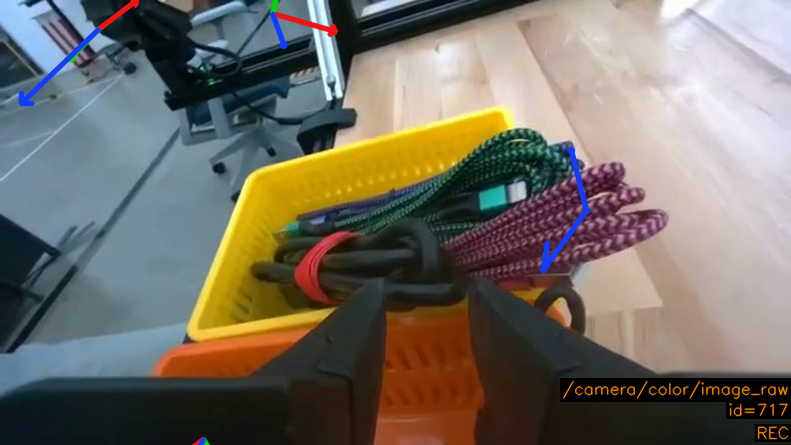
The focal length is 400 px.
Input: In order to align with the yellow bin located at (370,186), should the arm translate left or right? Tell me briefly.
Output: Left.
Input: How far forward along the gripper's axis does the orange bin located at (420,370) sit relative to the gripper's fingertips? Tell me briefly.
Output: 0.023 m forward.
